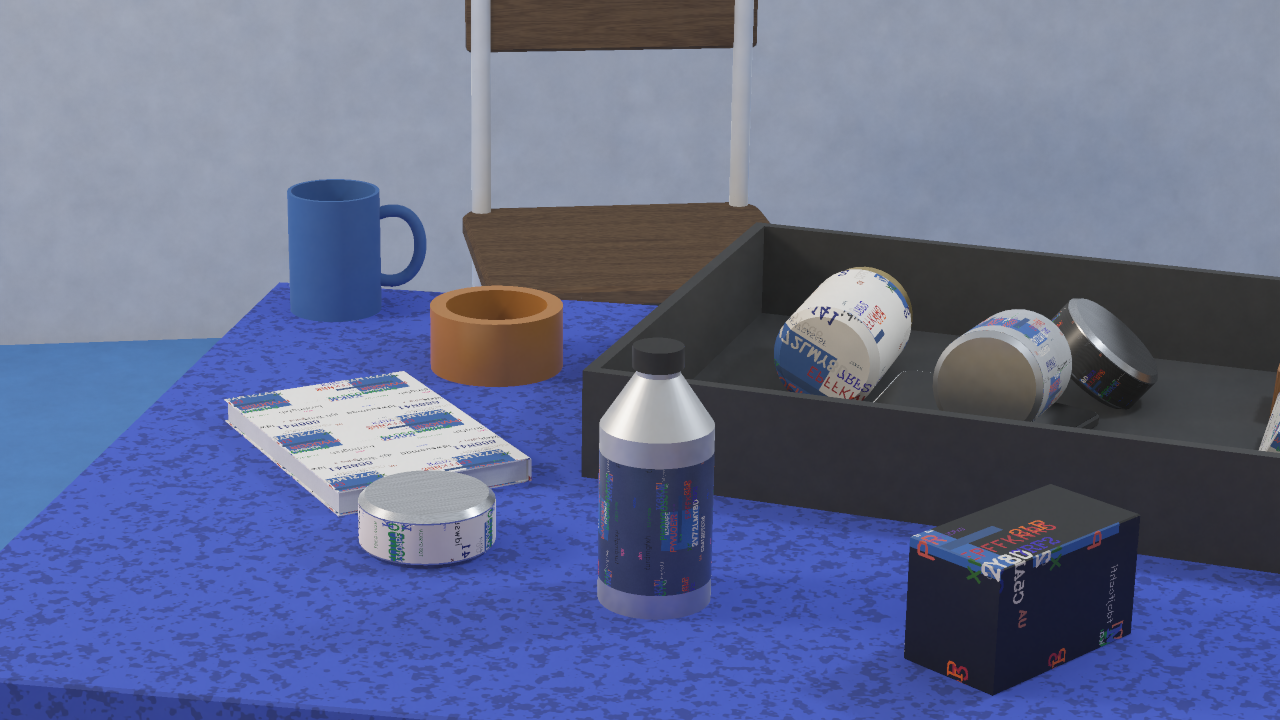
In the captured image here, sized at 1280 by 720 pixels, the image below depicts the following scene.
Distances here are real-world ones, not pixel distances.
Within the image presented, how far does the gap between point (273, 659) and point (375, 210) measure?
2.158ft

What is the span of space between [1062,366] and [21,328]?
3.173 m

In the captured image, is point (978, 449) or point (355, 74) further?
point (355, 74)

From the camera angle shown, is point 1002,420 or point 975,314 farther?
point 975,314

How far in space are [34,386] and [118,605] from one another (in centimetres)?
297.0

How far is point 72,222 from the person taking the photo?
4.562 m

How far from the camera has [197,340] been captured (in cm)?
465.4

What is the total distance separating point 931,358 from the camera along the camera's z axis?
6.482ft

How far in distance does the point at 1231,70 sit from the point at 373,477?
3.442m

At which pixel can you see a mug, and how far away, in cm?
(342, 249), 203.3 cm

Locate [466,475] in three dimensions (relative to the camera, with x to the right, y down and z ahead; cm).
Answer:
(-10.9, 7.3, 163.4)

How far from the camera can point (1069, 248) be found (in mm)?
4879

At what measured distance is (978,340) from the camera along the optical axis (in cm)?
169.7

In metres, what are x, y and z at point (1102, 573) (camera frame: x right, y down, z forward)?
(0.262, 0.121, 1.468)

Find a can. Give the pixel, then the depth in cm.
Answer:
[1004,368], 169.4 cm

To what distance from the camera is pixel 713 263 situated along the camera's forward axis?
1.955m

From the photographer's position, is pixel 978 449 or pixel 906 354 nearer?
pixel 978 449

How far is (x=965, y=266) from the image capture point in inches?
79.24

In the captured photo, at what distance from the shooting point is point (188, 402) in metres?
1.863
